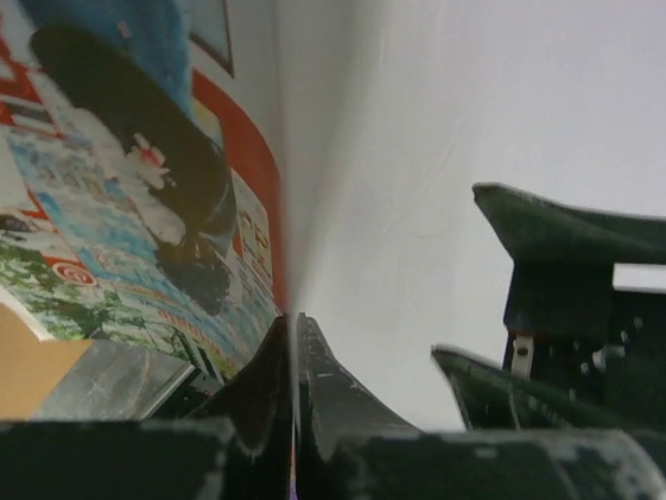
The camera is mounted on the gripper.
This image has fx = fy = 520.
how far is it the spot at pixel (597, 128) to the spot at pixel (145, 358)
[inches] No need to be exact. Format: JSON -> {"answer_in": 24}
Find the depth of the spot at pixel (455, 207). [inches] No need to be exact. Format: JSON -> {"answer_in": 29}
how far away is the spot at pixel (361, 105) from the spot at pixel (592, 323)
[inches] No need to be exact. Format: JSON -> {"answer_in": 20}
How far is the spot at pixel (492, 316) away from the spot at pixel (324, 163) (inches)? No need to be exact. Format: JSON -> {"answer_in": 14}
I want to know how far the spot at pixel (592, 323) is from the camera. [inches] No need to be exact. Format: JSON -> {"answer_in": 10}
I'm checking: the spot at pixel (324, 163) further than 20 inches from the camera? Format: JSON -> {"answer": true}
Now determine: the spot at pixel (597, 128) or the spot at pixel (492, 316), which is farther from the camera? Format: JSON -> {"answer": "spot at pixel (492, 316)"}
How much distance separates the camera from the spot at pixel (145, 358) (inches)? No need to be exact. Format: JSON -> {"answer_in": 22}
